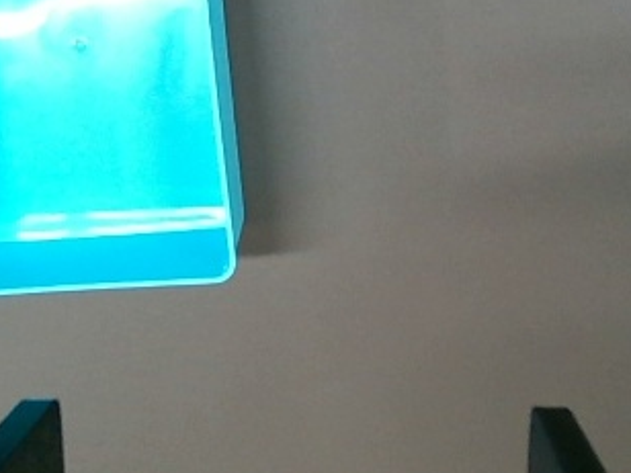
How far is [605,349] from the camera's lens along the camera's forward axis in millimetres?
632

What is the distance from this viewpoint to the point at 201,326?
2.127 feet

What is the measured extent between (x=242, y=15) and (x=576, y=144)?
0.881 feet

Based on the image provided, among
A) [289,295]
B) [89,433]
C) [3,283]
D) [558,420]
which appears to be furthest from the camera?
[89,433]

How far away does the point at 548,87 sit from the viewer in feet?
1.896

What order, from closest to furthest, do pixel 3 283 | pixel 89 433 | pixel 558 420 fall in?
pixel 558 420, pixel 3 283, pixel 89 433

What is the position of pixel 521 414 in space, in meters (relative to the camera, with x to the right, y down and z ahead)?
(0.166, 0.142, 0.652)

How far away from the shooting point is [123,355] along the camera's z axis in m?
0.660

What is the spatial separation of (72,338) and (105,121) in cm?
18.0

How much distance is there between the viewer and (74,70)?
597 mm

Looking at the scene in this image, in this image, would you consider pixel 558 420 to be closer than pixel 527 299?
Yes

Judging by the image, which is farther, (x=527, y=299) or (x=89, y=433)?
(x=89, y=433)

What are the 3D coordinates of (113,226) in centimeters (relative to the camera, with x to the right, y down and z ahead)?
(-15.7, -0.9, 63.0)

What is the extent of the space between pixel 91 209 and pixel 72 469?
0.225m

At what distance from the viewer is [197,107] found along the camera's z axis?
599 mm

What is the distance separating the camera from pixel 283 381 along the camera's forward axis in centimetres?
65.7

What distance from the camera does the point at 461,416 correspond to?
0.655m

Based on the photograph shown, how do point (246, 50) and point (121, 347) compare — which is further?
point (121, 347)

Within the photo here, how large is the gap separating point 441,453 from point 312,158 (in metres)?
0.265

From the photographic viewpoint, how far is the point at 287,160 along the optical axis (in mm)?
606

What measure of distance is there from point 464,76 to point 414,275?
0.521ft

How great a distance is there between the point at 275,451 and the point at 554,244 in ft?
0.925

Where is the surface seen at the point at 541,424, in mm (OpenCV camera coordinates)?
(42, 34, 148)
